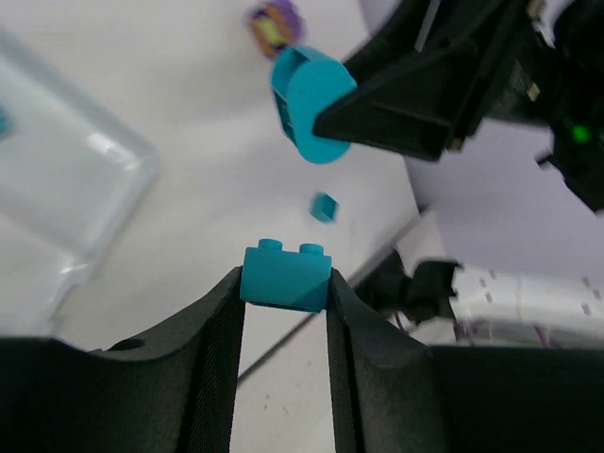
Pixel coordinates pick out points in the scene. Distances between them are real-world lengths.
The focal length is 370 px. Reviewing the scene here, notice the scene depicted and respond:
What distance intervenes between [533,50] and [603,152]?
86mm

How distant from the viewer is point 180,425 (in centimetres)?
6.5

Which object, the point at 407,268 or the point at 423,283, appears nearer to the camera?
the point at 423,283

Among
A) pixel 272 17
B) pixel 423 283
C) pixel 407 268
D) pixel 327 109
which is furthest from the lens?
pixel 407 268

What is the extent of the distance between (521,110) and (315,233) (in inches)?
13.04

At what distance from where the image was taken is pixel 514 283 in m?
0.46

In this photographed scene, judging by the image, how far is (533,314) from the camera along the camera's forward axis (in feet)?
1.46

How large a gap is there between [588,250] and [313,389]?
548mm

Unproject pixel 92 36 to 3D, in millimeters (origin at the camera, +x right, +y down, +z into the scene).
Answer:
(-194, -180, 341)

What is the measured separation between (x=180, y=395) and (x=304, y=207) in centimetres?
47.0

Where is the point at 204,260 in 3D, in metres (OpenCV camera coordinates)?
(-0.106, 0.034, 0.407)

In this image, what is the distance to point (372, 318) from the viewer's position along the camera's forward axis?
0.10 m

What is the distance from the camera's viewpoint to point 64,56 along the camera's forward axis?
0.32 m

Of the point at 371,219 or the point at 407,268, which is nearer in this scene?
the point at 371,219

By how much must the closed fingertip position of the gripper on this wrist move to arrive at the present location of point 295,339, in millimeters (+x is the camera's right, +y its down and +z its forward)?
(0, 129, 340)

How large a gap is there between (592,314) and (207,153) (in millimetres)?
474

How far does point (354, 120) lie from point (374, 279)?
42.6 centimetres

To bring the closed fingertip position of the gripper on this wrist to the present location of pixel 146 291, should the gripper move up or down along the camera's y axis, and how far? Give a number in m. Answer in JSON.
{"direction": "down", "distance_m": 0.043}

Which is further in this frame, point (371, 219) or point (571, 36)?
point (371, 219)

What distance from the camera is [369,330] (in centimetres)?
8.5

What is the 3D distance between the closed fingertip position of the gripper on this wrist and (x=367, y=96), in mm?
114

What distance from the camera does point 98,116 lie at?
1.105 ft

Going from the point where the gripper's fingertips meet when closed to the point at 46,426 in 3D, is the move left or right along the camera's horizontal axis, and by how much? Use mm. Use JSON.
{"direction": "left", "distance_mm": 17}

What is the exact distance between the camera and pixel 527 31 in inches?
7.73

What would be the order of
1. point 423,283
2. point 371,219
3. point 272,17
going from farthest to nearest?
point 371,219, point 423,283, point 272,17

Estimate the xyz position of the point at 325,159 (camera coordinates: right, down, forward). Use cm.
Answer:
(1.5, -4.2, 22.3)

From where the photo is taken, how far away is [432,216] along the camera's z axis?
0.80 meters
